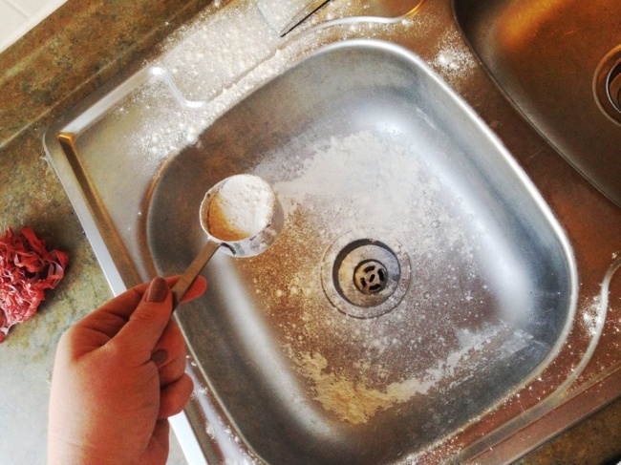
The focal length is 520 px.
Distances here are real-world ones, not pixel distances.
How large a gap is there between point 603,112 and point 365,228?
0.41 metres

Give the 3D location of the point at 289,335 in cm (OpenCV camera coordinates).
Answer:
(-3, 17, 85)

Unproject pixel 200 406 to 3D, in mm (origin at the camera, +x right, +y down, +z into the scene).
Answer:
(-152, 240, 721)

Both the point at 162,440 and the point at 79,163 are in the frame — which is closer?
the point at 162,440

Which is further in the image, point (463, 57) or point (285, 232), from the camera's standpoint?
point (285, 232)

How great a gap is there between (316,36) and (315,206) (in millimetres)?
268

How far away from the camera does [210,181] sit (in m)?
0.86

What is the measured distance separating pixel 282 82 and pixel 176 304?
14.8 inches

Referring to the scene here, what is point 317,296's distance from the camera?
0.86 m

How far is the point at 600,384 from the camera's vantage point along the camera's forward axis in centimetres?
62

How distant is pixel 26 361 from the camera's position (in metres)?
0.83

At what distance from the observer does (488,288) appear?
31.6 inches

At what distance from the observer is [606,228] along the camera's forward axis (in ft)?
2.17

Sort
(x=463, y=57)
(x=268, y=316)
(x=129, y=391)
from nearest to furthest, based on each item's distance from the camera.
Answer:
(x=129, y=391), (x=463, y=57), (x=268, y=316)

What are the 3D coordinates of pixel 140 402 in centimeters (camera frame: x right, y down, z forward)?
(-19, 19, 59)

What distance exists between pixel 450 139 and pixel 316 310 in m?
0.34

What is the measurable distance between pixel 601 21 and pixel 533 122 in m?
0.19

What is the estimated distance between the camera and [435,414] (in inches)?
30.0

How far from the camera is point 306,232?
0.88 metres

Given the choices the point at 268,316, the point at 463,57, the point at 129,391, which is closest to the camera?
the point at 129,391

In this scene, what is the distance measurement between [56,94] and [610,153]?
89 centimetres

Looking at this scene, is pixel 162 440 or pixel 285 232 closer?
pixel 162 440

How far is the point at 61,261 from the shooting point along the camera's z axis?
32.2 inches
